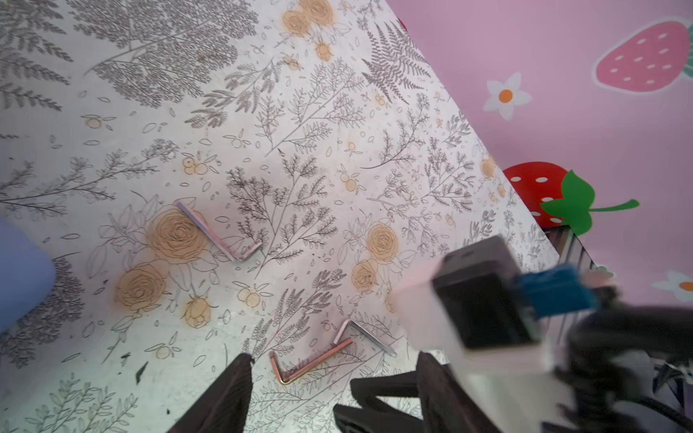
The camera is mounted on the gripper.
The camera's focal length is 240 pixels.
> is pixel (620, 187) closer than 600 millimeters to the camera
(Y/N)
Y.
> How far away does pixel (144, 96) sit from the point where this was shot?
190 millimeters.
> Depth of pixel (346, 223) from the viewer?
243 millimeters.
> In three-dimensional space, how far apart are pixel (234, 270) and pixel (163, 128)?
119 millimeters.
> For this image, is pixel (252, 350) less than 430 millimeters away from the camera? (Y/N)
Y.
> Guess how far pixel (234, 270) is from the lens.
193 millimeters.
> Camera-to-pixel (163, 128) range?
192 millimeters.
